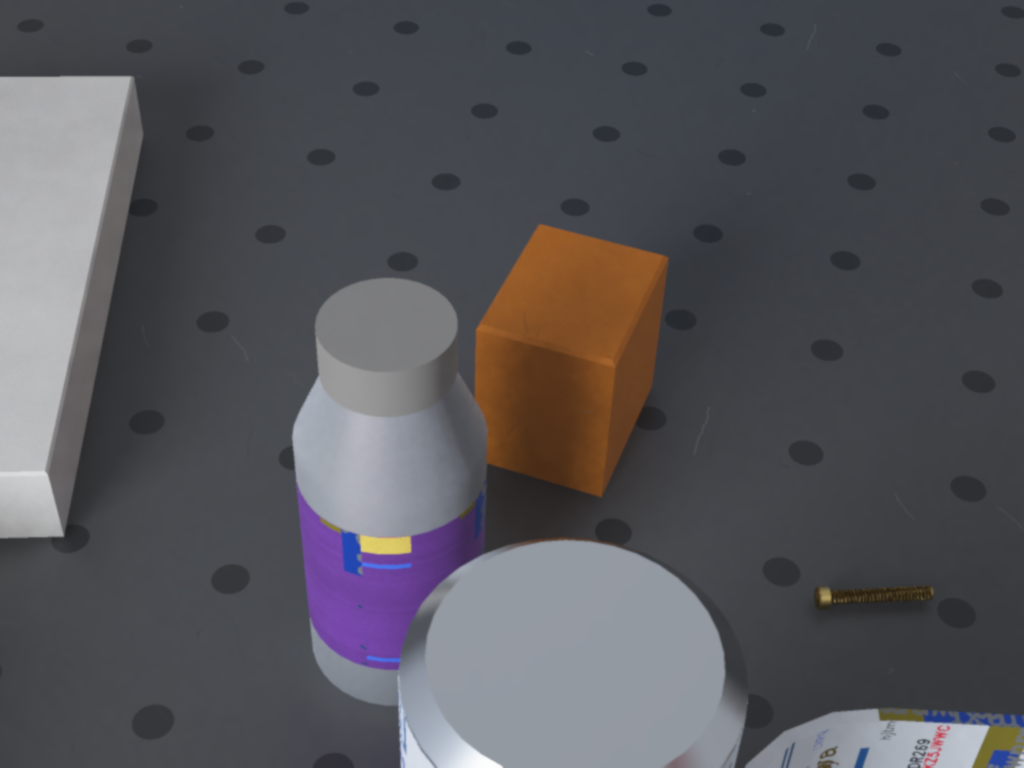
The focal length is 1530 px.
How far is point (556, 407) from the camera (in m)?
0.415
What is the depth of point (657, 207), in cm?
53.4
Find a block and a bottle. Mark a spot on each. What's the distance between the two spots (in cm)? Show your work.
Block: at (569, 357), depth: about 40.2 cm
Bottle: at (384, 476), depth: about 32.8 cm
Offset across the image: about 5.0 cm
Depth offset = 40.2 - 32.8 = 7.4 cm
Distance = sqrt(offset across the image^2 + depth offset^2) = sqrt(5.0^2 + 7.4^2) = 8.9 cm
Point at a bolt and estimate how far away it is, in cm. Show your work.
Location: (869, 595)
Opposite edges: (814, 598), (932, 597)
Span in the image = sqrt((932 - 814)^2 + (598 - 597)^2) = 118 px
Real span: about 3.2 cm
Depth = focal length * real span / span in the image = 1530 * 3.2 / 118 = 41.5 cm
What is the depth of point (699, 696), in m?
0.225
